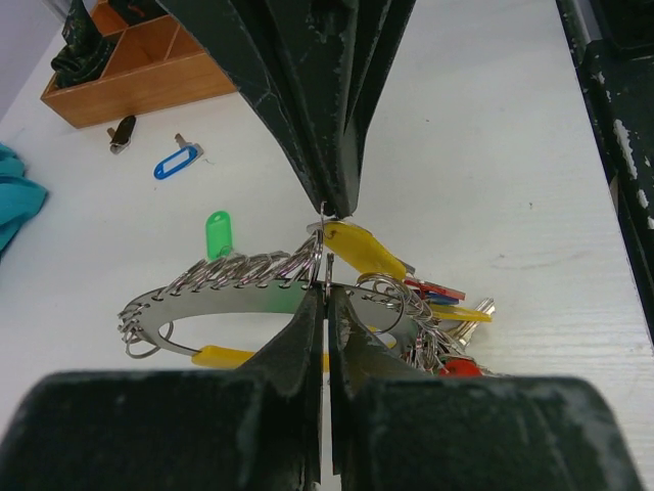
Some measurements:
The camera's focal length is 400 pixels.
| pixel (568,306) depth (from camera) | 21.4 centimetres |
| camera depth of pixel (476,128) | 28.9 centimetres |
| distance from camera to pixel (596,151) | 25.1 centimetres |
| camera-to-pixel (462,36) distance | 33.9 centimetres |
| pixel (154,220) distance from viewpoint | 35.4 centimetres |
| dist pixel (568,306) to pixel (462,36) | 24.6 centimetres |
